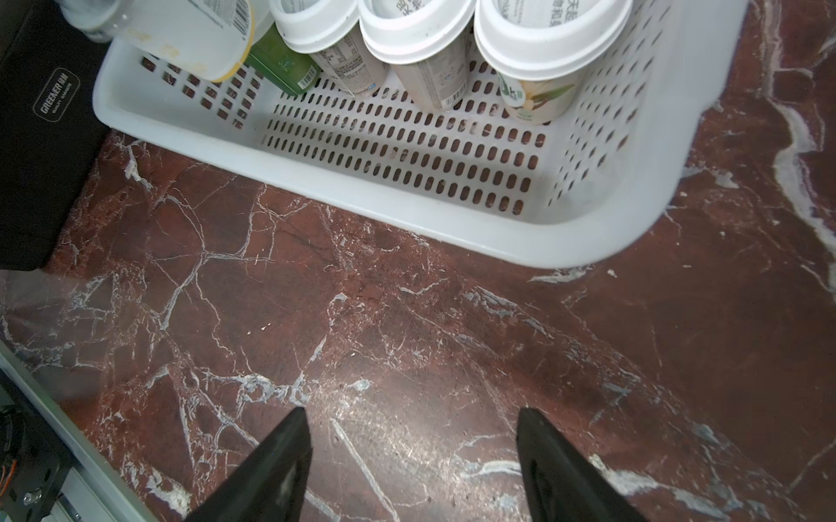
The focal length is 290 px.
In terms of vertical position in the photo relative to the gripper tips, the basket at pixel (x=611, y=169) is further up.
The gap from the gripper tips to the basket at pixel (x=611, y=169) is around 4.2 inches.
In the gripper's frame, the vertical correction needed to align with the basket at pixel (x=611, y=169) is 2.7 inches up.
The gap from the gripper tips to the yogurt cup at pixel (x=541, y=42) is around 6.3 inches.
